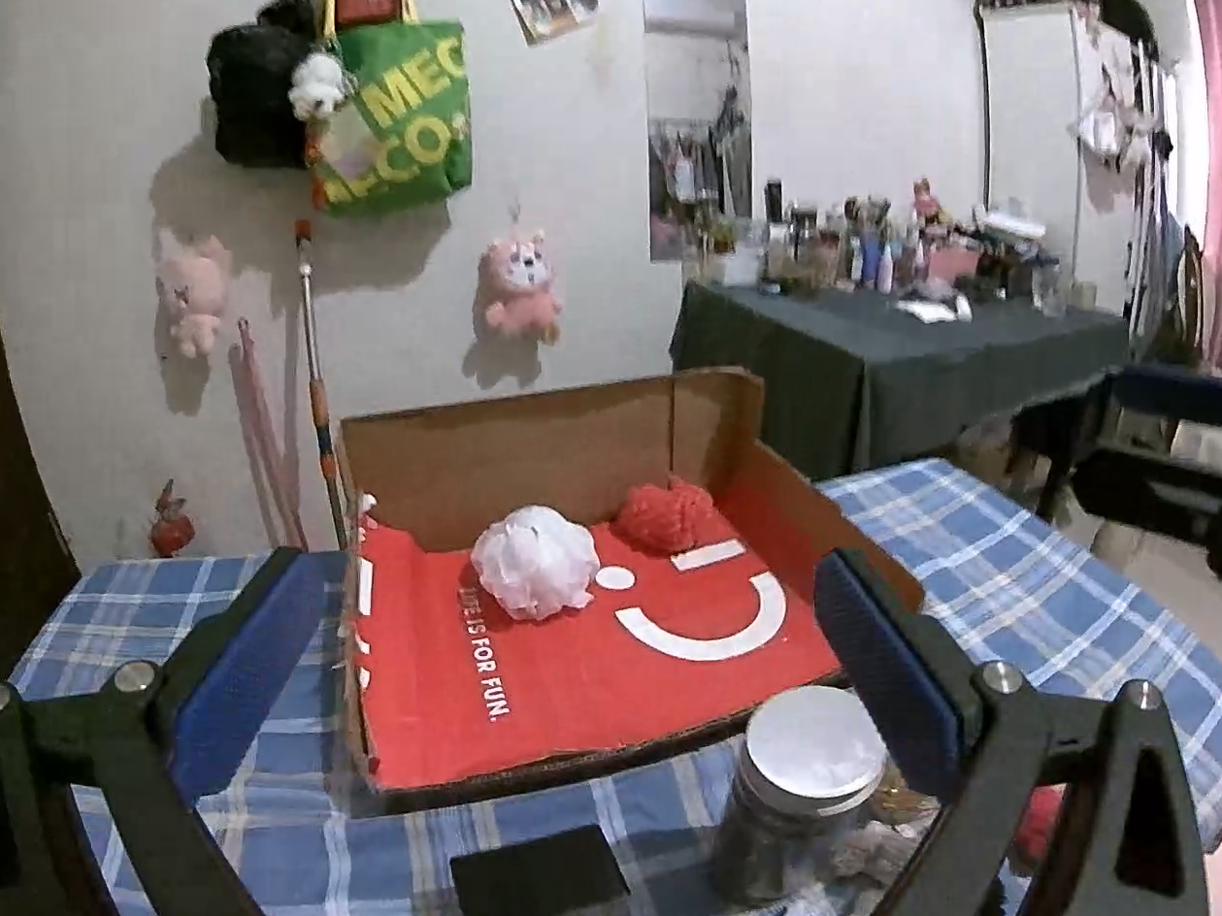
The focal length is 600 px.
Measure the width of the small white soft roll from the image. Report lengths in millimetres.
89

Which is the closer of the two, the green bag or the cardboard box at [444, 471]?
cardboard box

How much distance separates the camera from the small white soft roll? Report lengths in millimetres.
404

